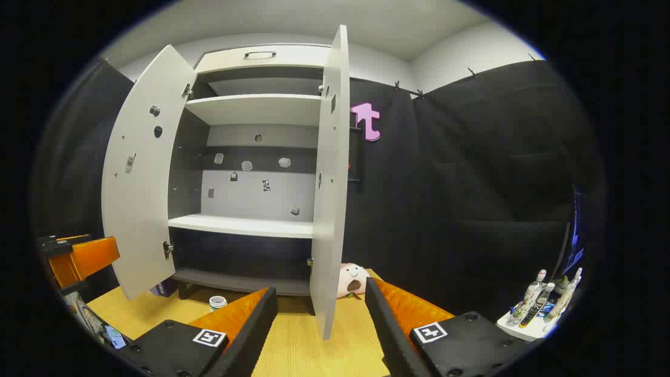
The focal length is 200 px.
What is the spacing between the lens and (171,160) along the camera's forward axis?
0.456 m

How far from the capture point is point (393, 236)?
3.635ft

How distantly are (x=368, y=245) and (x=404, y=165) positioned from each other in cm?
59.9

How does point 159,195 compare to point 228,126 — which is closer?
point 159,195

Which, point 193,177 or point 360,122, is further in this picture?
point 360,122

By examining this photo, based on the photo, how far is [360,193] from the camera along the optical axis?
1085 millimetres

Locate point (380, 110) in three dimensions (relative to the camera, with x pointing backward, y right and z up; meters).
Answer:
(-1.181, 0.310, 0.594)

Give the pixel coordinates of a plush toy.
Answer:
(351, 279)

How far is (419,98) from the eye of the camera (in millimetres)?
1234

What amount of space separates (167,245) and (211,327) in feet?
1.897

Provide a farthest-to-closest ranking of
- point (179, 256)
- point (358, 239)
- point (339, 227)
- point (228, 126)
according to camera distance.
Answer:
point (358, 239), point (228, 126), point (179, 256), point (339, 227)

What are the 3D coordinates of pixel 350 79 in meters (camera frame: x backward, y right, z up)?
(-1.180, 0.130, 0.883)

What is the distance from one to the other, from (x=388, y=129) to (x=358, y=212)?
63.4cm

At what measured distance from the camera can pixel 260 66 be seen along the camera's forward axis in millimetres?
565

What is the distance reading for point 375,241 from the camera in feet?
3.551

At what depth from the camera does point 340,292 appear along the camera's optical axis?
0.682 meters

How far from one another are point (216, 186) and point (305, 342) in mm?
763

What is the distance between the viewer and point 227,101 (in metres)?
0.545
